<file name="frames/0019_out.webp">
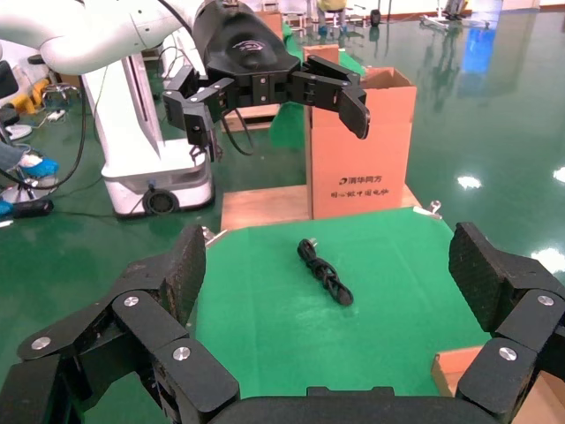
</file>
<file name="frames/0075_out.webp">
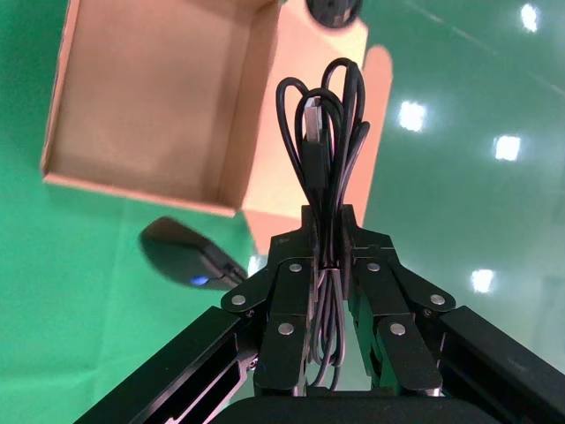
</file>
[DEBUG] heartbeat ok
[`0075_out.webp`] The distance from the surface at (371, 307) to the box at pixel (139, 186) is 1.2 ft.
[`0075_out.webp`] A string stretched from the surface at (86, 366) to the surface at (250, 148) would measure 0.9 ft.
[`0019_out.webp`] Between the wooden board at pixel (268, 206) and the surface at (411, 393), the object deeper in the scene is the wooden board at pixel (268, 206).
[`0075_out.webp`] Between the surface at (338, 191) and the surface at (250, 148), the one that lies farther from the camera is the surface at (250, 148).
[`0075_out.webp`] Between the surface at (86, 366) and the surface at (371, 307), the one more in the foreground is the surface at (371, 307).
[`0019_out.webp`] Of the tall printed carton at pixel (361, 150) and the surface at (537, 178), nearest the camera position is the tall printed carton at pixel (361, 150).
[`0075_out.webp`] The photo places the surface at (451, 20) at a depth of 2.0 ft.
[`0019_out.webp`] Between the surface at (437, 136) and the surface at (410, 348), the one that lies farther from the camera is the surface at (437, 136).
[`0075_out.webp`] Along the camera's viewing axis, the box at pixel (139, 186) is 1.3 ft out.
